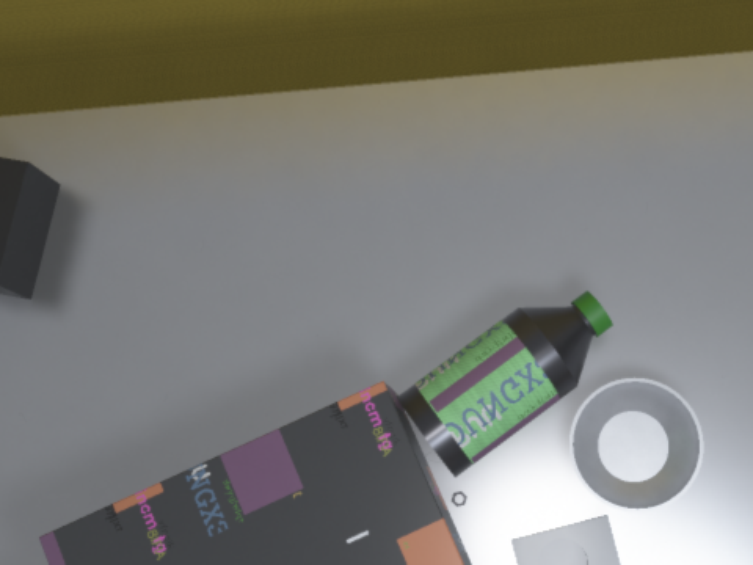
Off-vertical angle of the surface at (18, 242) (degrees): 0°
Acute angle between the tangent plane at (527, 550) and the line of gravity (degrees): 90°
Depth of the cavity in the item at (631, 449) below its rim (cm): 2.2 cm
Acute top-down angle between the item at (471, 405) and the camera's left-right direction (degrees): 36°
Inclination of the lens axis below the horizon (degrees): 78°
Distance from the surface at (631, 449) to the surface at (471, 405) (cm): 12.8 cm
